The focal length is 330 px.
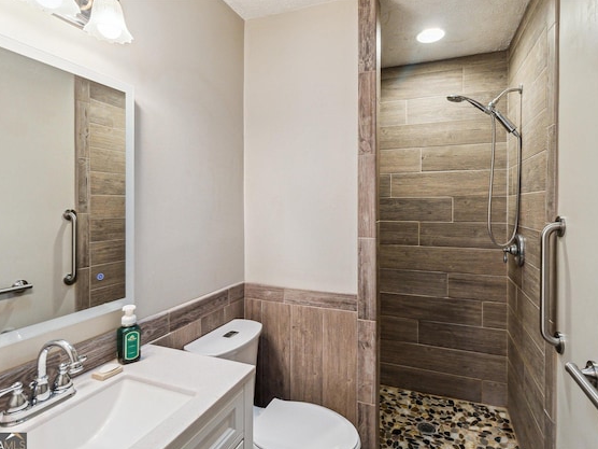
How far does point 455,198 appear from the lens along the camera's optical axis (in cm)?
235

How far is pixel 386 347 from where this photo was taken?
259 cm

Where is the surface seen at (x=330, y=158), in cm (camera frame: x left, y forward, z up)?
(-17, 174, 35)

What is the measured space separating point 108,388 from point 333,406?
115cm

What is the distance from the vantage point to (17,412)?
839 mm

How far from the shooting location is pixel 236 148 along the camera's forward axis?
6.20 feet

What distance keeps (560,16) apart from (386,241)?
1.63 m

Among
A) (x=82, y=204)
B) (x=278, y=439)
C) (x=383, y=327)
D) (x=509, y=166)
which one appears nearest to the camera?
(x=82, y=204)

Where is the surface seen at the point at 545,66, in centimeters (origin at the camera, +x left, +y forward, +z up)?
(-109, 143, 70)

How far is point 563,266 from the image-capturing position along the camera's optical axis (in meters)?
1.22

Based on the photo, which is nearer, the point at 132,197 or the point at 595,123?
the point at 595,123

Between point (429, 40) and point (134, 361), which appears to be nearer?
point (134, 361)

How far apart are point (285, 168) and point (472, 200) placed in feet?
4.59

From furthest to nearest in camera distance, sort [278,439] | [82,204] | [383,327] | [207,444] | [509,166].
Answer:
1. [383,327]
2. [509,166]
3. [278,439]
4. [82,204]
5. [207,444]

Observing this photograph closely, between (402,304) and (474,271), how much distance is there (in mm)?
572

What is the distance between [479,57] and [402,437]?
2.59 meters

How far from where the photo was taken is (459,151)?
2.32 m

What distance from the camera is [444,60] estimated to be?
237cm

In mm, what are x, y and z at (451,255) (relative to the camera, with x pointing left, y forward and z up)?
(-1118, 2378, -229)

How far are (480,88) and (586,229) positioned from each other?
1.62 metres

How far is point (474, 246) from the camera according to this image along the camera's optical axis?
91.2 inches

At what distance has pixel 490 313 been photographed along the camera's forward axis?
229cm

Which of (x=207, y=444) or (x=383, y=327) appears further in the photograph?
(x=383, y=327)
